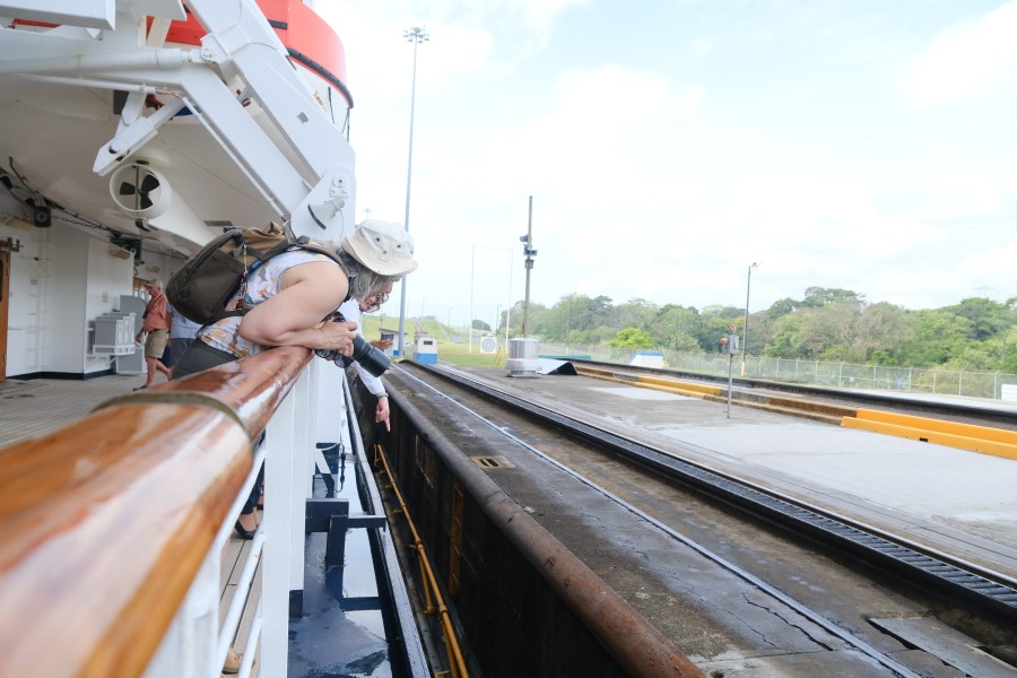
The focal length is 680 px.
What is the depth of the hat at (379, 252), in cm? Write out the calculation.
Edge pixels: (341, 247), (414, 247)
Actual span ≈ 24.4 cm
Apparent span = 414 - 341 = 73 px
Depth = focal length × actual span / apparent span = 680 × 24.4 / 73 = 227.3 cm
